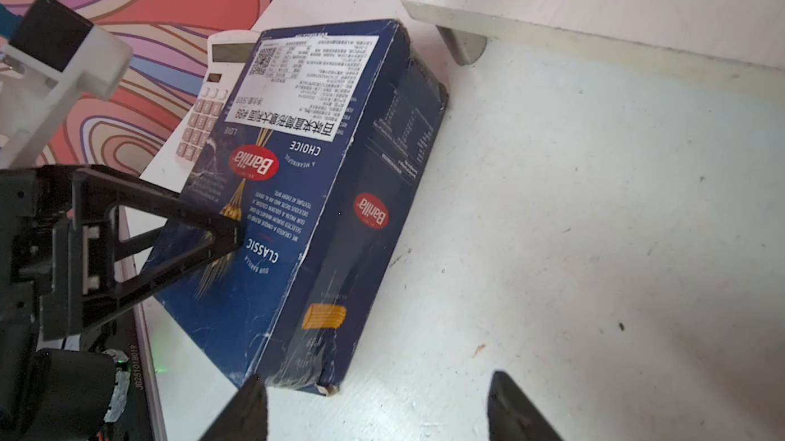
<question>Should you shift left or right to be lined up with the wide Barilla box at (311, 162)?</question>
<answer>left</answer>
<question>For this image, determine the depth of the wide Barilla box at (311, 162). Give it in inches. A rough figure will do. Leave out the unit.</question>
<answer>8</answer>
